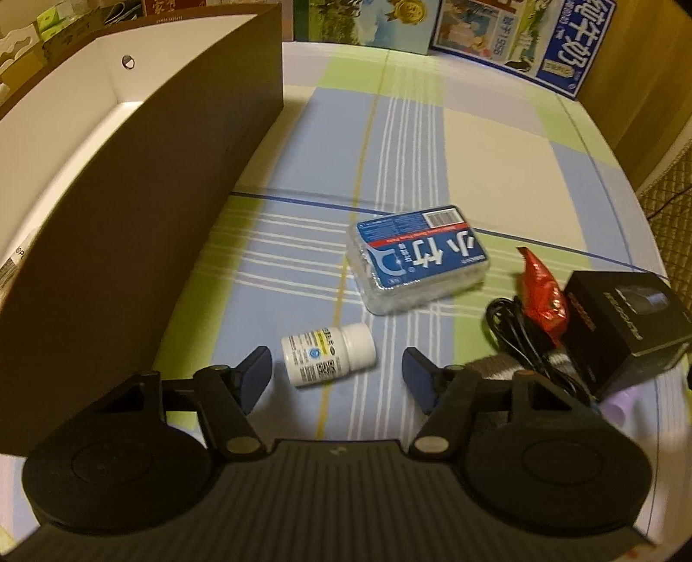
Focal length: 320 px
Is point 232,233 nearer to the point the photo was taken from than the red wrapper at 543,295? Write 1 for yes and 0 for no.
0

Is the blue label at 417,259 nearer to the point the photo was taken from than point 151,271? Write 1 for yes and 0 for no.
0

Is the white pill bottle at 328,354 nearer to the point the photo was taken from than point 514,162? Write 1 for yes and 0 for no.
1

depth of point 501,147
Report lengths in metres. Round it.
About 0.29 metres.

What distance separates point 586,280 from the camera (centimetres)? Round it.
It's 17 centimetres away.

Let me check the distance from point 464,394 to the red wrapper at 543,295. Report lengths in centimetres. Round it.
Around 14 centimetres.

